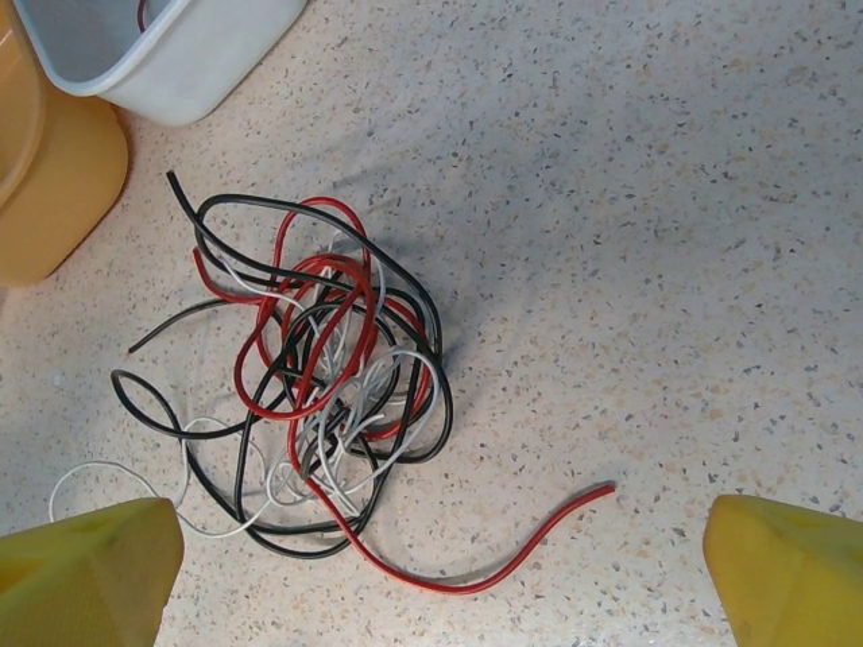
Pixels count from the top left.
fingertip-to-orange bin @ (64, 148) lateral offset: left by 21.1 cm
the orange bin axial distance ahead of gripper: 24.1 cm
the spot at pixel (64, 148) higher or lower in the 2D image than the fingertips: higher
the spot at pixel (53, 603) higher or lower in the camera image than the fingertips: lower
